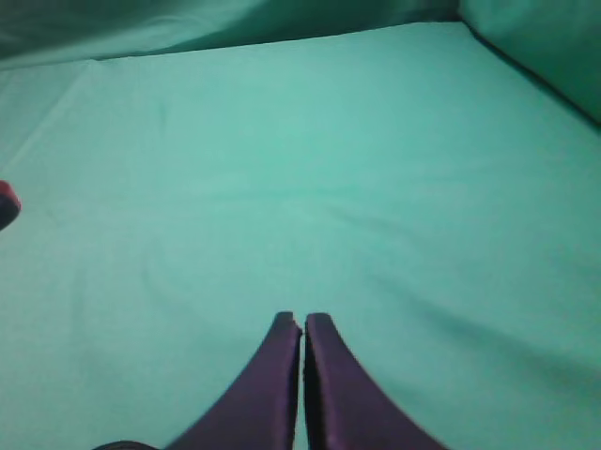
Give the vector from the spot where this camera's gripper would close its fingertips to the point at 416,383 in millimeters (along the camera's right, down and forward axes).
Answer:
(57, 61, 106)

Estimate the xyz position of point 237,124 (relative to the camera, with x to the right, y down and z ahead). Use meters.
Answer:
(-0.064, -0.082, 0.451)

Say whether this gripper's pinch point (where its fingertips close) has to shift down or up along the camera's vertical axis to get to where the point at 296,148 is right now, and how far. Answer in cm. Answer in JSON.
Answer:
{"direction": "up", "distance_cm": 7.8}

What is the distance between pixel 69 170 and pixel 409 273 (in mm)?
321

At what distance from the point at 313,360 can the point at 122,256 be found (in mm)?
267

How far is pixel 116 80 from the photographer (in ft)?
1.884

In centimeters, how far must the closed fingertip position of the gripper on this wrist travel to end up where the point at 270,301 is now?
16.0

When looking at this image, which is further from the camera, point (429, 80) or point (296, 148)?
point (429, 80)

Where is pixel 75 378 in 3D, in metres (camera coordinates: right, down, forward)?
(-0.123, 0.092, 0.251)

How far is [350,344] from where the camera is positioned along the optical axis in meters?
0.249

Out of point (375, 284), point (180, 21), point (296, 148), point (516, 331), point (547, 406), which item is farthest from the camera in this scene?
point (180, 21)

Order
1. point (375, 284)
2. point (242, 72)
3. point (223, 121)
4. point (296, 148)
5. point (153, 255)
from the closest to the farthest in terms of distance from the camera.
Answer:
point (375, 284) → point (153, 255) → point (296, 148) → point (223, 121) → point (242, 72)

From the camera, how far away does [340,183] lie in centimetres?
35.7

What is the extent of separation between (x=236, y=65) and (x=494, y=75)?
29.3cm

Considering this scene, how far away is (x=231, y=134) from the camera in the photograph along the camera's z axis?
1.432 feet

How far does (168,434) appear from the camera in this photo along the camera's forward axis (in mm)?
223

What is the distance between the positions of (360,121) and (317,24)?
250 millimetres

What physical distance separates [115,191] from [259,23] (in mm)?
342

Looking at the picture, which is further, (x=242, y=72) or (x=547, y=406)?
(x=242, y=72)

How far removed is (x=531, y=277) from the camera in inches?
10.43

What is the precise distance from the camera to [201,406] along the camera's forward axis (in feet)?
0.759

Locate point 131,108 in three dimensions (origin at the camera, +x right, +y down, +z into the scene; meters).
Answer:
(-0.187, -0.110, 0.508)

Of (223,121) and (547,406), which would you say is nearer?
(547,406)

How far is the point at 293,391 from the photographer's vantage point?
0.263ft

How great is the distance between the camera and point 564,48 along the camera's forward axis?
0.375 meters

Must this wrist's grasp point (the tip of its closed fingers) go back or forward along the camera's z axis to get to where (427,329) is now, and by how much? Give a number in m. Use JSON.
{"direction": "forward", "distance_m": 0.128}
